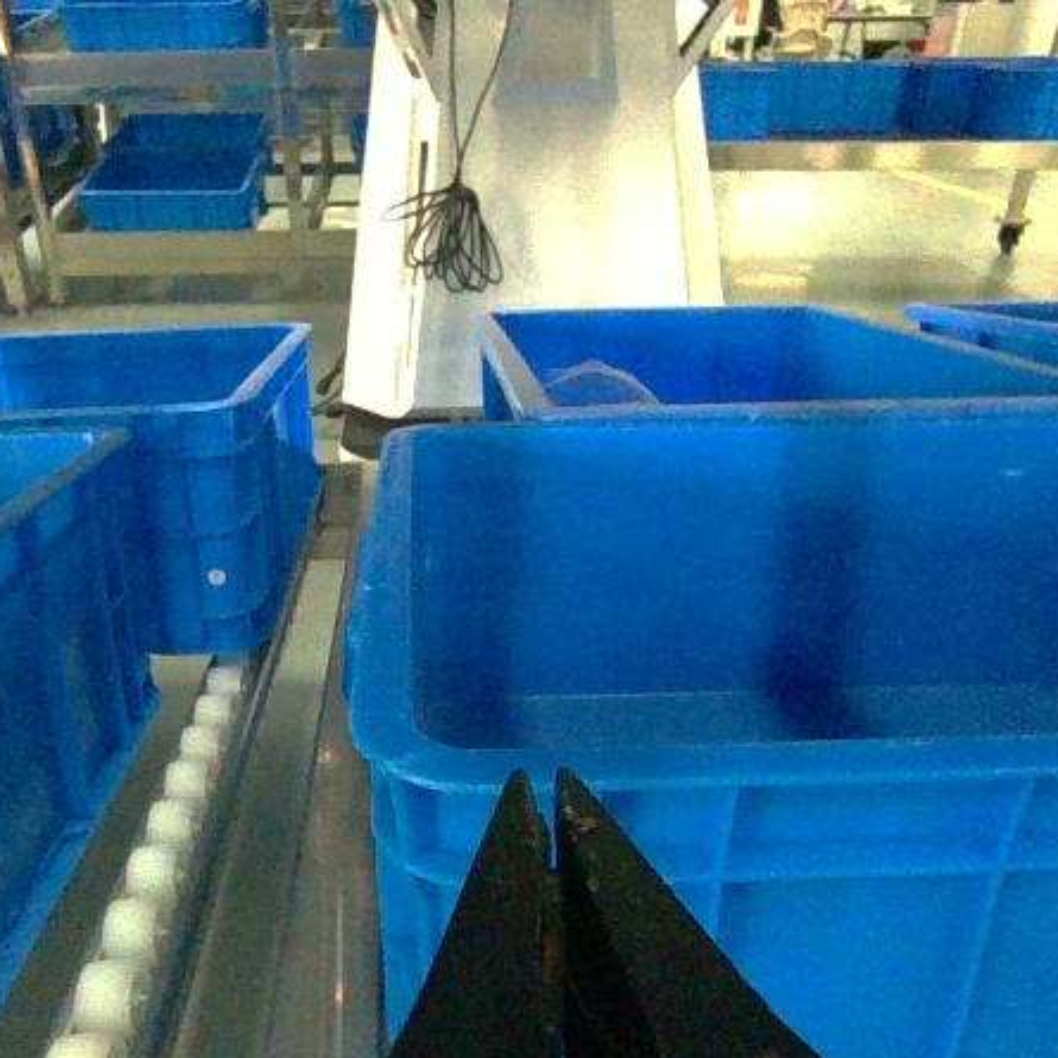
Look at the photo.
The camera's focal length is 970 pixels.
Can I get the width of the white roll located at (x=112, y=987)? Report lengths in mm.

27 mm

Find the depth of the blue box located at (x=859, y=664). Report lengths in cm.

55.0 cm

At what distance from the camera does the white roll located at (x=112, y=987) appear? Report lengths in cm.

37.4 cm

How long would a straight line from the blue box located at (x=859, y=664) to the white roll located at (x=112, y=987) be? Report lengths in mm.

422 mm

